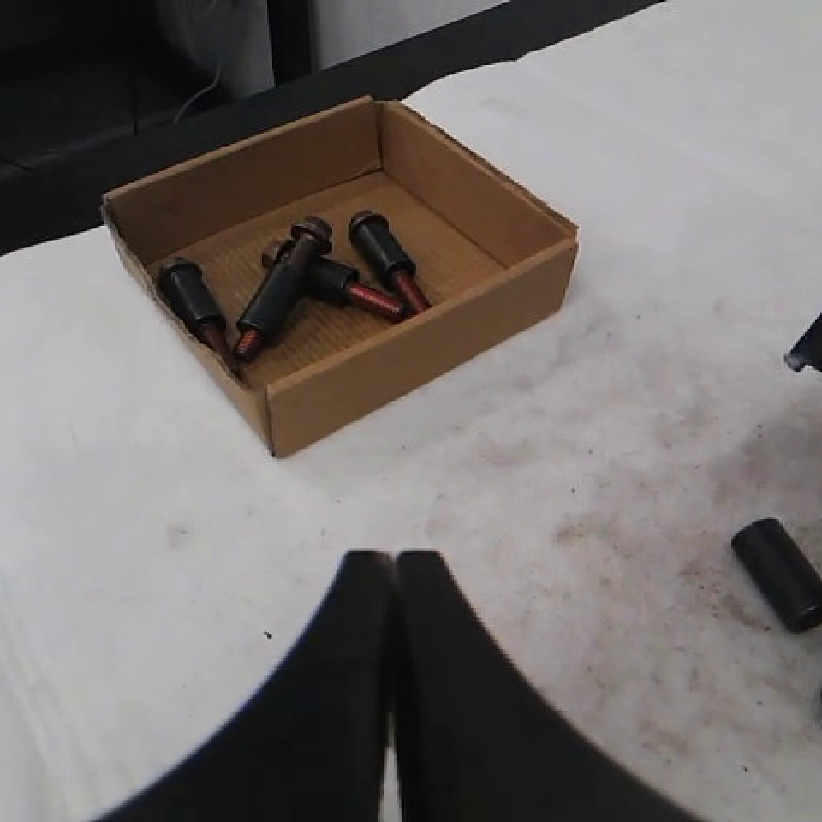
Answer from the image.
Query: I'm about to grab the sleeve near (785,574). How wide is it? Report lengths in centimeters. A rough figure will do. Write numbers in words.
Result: Two centimetres
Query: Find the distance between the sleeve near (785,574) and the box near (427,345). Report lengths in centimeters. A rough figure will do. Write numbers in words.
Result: Fifteen centimetres
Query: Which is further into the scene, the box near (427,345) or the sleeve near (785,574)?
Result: The box
